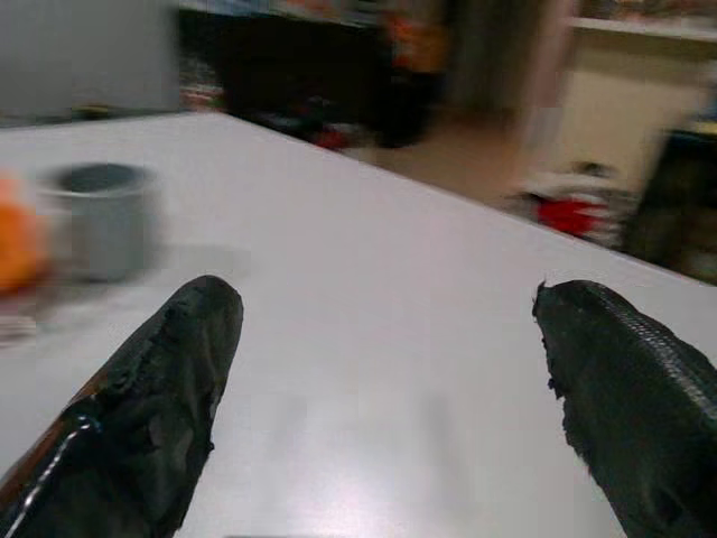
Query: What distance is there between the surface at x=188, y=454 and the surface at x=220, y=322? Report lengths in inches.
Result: 1.0
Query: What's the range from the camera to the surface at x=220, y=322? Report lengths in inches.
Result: 3.5
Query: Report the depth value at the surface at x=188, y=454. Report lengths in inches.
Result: 2.9
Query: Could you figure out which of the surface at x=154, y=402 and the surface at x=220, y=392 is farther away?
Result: surface at x=220, y=392
